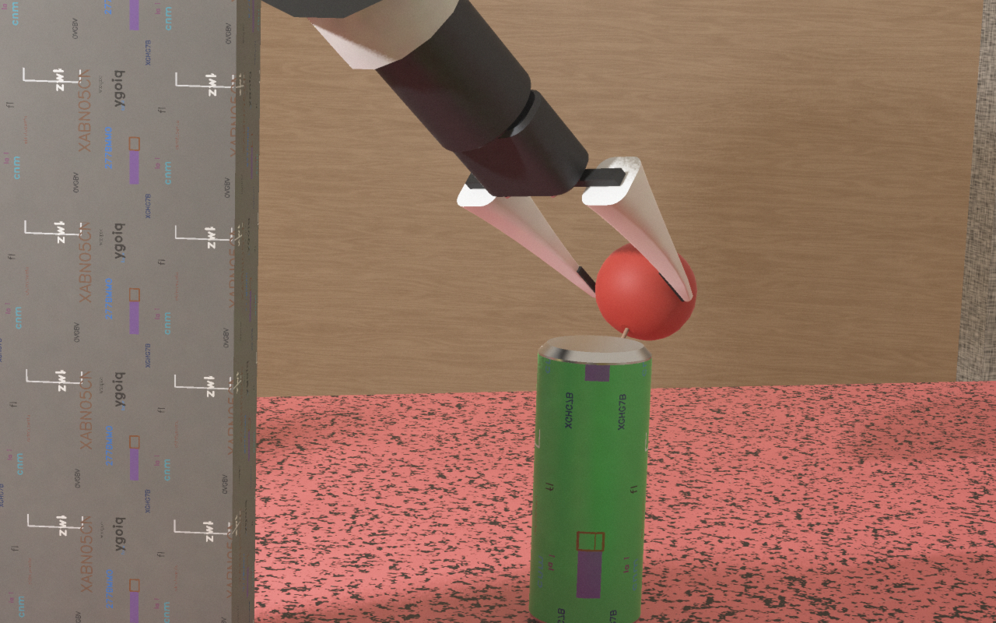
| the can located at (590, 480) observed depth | 84 centimeters |
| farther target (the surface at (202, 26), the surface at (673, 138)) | the surface at (673, 138) |
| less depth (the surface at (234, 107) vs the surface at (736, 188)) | the surface at (234, 107) |
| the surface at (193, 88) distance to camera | 66 centimeters |
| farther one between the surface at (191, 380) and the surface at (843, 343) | the surface at (843, 343) |
